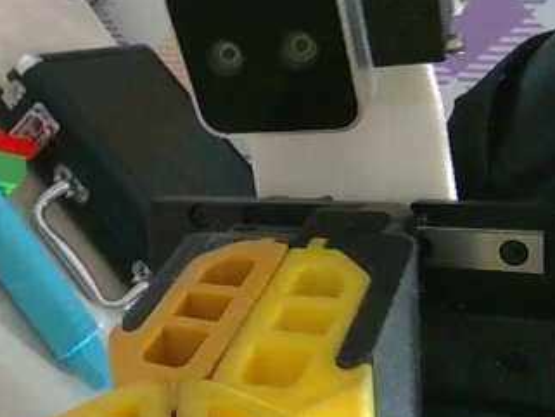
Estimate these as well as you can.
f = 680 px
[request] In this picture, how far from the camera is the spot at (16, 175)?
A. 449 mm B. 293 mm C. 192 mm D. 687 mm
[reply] A
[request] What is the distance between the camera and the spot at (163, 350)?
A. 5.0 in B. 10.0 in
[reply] A
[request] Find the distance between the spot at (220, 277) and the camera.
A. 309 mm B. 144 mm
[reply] B
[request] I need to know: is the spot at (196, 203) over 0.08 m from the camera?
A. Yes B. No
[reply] A
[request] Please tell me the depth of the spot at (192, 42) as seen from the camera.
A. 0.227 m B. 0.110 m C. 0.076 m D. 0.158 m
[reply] D
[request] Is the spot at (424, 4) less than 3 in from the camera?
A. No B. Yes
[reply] A
